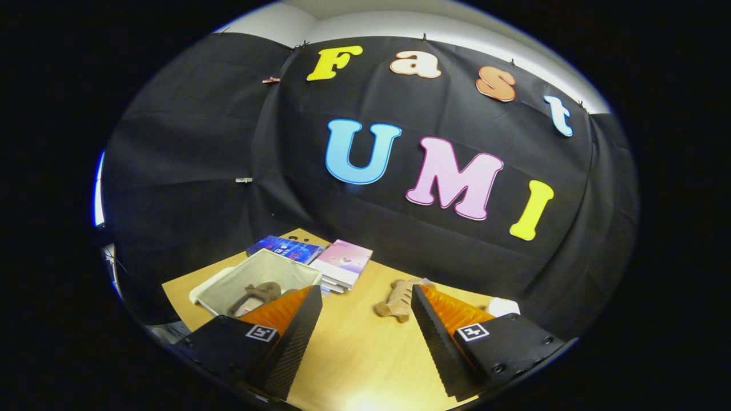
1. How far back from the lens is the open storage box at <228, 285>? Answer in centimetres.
~32.5 cm
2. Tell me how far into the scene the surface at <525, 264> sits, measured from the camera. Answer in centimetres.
~64.1 cm
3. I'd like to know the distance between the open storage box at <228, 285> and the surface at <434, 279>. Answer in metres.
~0.841 m
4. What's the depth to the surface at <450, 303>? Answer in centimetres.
~10.1 cm
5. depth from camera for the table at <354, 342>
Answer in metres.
~0.386 m
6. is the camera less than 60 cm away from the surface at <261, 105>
No
